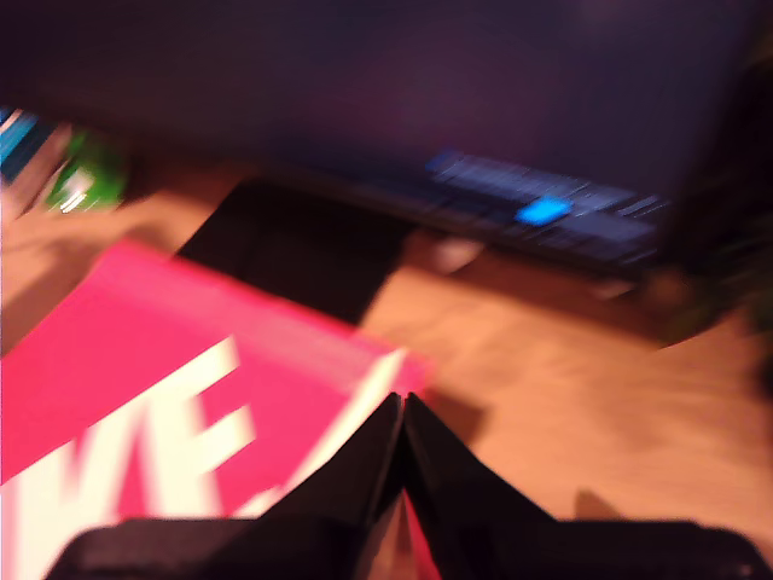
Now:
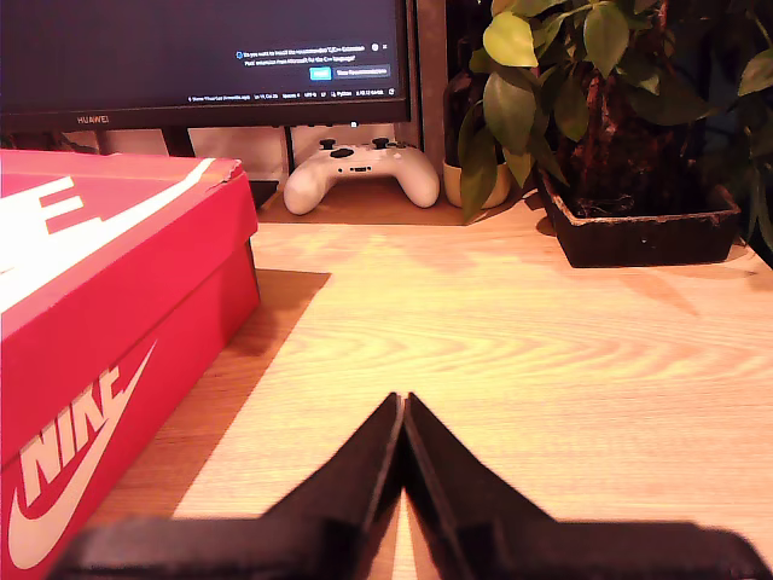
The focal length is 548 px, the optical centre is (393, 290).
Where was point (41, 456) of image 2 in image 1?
out of view
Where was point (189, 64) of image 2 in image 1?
[357, 159]
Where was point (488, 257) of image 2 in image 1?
[685, 428]
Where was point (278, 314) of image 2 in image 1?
hidden
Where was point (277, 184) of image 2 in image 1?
hidden
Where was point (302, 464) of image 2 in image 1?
out of view
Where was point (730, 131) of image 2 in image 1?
out of view
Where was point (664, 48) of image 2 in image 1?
out of view
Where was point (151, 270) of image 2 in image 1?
out of view
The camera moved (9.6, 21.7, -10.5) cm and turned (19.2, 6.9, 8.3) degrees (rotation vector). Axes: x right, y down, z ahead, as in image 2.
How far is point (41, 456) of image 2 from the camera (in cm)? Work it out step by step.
Same point in image 1: out of view, so can't triangulate
Depth by eye ≈ 23.0 cm
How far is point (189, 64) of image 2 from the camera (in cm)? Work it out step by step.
Same point in image 1: (357, 159)
Lens distortion: small
With the camera's turn undone = (357, 159) rotated by (-19.2, -6.9, -8.3) degrees = (286, 356)
Parallax in y = 356 − 64 = 292 px
Pixels from centre = 356 − 290 = 66 px
Depth = (focal length × move down − pixels from centre × move ahead) / parallax = (548 × 21.7 − 66 × (-10.5)) / 292 = (11891.6 − (-693)) / 292 = 12584.6 / 292 = 43.1 cm
